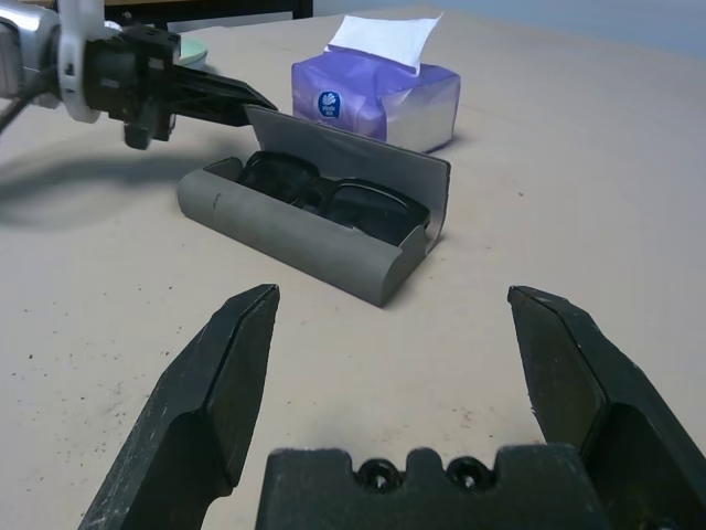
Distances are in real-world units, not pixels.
[request] distance from pixel (685,126) to pixel (653,459)?
[reply] About 22.2 inches.
[request] Figure out whether pixel (150,155) or pixel (242,412) is nearer the camera.
[reply] Pixel (242,412).
[request] Is pixel (507,246) less than 5.7 inches out from the lens? (yes/no)
[reply] No.
[request] How much extra distance from the camera does pixel (685,126) have compared with pixel (653,459)?
[reply] About 16.5 inches.
[request] Give me the depth of pixel (520,118).
[reply] About 18.6 inches.
